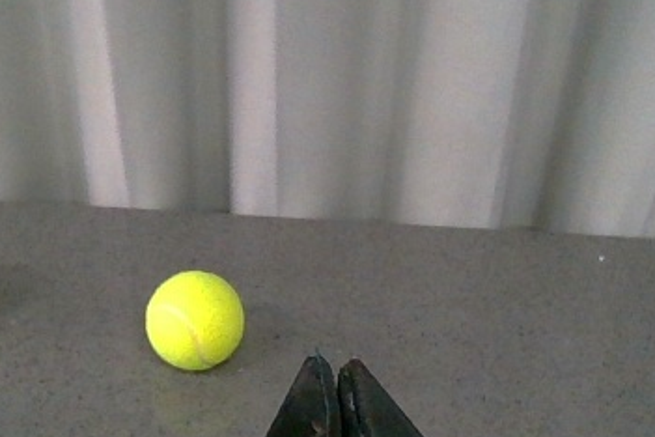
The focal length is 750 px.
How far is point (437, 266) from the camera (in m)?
0.64
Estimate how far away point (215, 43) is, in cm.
65.5
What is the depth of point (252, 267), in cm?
63.9
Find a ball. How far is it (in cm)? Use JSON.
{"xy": [195, 310], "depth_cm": 49.8}
